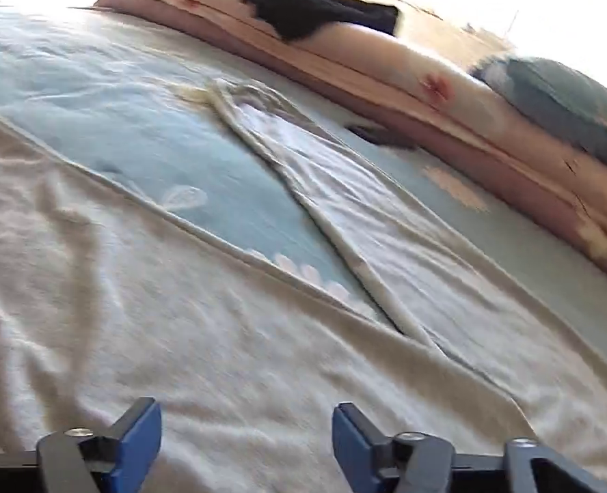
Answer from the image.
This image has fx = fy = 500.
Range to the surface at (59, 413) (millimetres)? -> Approximately 194 mm.
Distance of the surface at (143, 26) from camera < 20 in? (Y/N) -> N.
